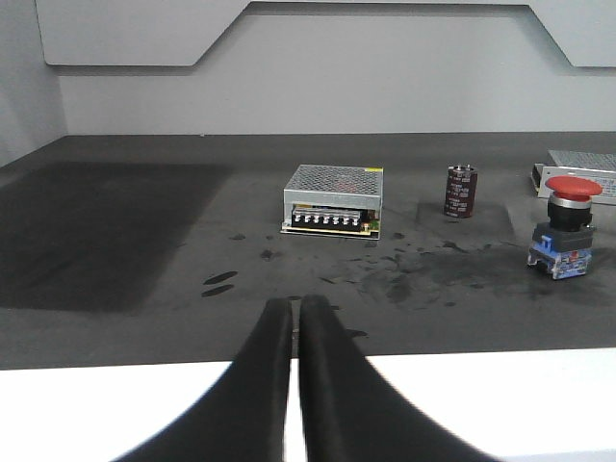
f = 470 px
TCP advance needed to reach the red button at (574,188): 24 cm.
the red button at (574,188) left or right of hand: Right.
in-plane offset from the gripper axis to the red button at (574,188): 22 cm to the right and 5 cm down.
